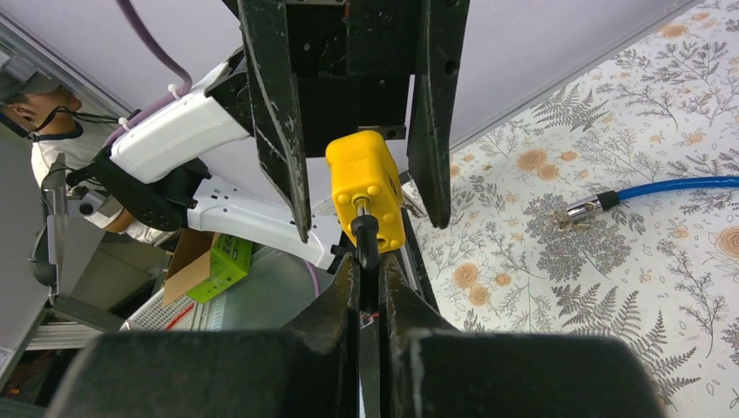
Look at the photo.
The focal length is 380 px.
real distance the point at (x=684, y=138) to the yellow padlock @ (x=366, y=178) (mm): 530
camera proximity the point at (x=443, y=260) vs the yellow padlock @ (x=366, y=178): yellow padlock @ (x=366, y=178)
the point at (x=438, y=324) depth value (mm): 80
measured depth of the point at (x=636, y=249) (mm): 438
camera depth of the point at (x=462, y=123) (mm): 790
the point at (x=223, y=45) depth estimate (mm): 622
range to the point at (x=684, y=138) (mm): 483
